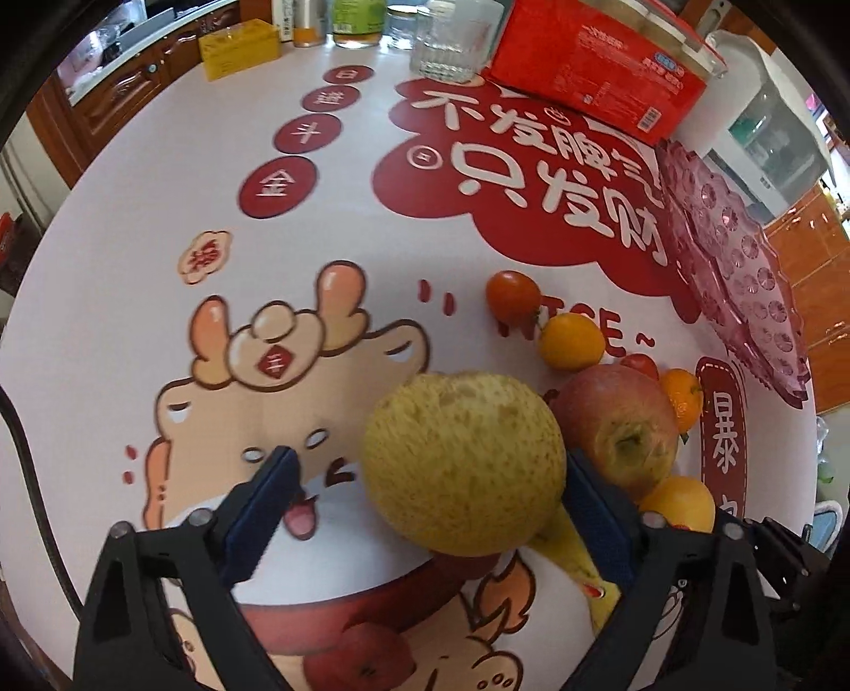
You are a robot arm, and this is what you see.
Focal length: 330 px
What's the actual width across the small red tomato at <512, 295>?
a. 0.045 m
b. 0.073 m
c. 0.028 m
c
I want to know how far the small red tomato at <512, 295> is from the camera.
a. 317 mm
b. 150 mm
b
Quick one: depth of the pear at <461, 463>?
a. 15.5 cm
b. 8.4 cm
b
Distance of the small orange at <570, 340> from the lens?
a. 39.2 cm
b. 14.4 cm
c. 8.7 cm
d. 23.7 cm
b
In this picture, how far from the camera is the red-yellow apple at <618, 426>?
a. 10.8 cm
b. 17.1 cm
a
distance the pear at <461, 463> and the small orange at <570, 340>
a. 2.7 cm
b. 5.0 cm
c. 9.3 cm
c
